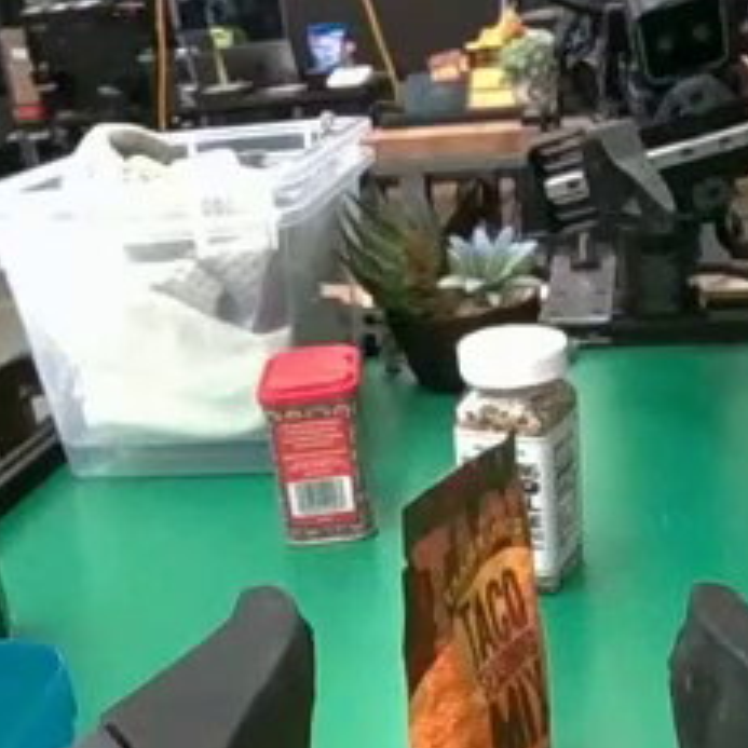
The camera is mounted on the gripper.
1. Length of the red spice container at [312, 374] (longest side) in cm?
9.9cm.
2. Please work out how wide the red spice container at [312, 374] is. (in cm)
4.0cm.
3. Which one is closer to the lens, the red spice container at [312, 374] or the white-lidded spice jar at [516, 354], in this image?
The white-lidded spice jar.
